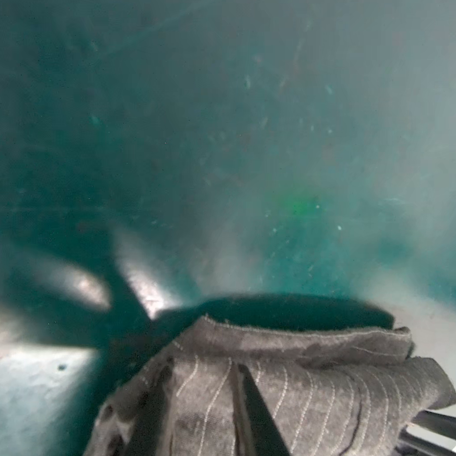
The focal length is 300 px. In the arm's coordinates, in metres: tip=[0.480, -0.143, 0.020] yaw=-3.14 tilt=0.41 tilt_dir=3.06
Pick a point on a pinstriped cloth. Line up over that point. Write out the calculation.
Pinstriped cloth: at (289, 375)
Spot straight below the gripper: (190, 370)
Gap right in the image: about 0.040 m
Gap up in the image: about -0.018 m
Image right, in the arm's axes = (cos(yaw), sin(yaw)) = (cos(-3.14), sin(-3.14)) = (-1.000, -0.002)
Image up, in the arm's axes = (-sin(yaw), cos(yaw)) = (0.002, -1.000)
Move = gap right * image right + gap up * image up = 0.040 * (-1.000, -0.002) + (-0.018) * (0.002, -1.000) = (-0.040, 0.018) m
Target = tip + move = (0.480, -0.143) + (-0.040, 0.018) = (0.440, -0.125) m
Distance to move = sqrt((-0.040)^2 + 0.018^2) = 0.044 m
Lined up before moving (within 0.02 m)? 0.044 >= 0.02, so no
